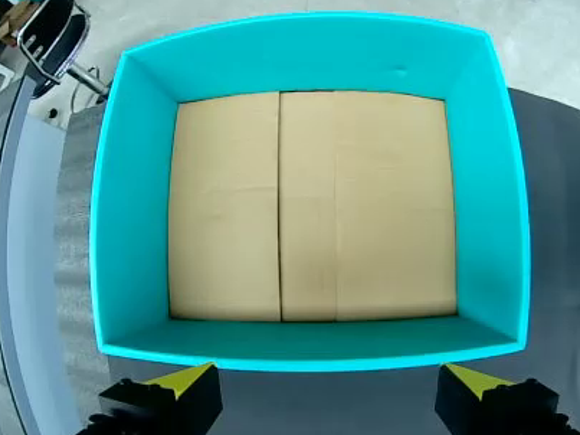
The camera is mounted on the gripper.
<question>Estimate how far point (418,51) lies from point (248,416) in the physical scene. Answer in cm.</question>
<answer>47.3 centimeters</answer>
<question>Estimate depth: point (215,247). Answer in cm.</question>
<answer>35.3 centimeters</answer>
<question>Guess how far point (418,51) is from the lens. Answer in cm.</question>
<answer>26.2 centimeters</answer>
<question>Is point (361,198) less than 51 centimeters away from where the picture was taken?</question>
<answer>Yes</answer>
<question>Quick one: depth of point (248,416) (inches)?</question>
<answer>12.9 inches</answer>
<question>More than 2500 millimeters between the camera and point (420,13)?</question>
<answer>No</answer>
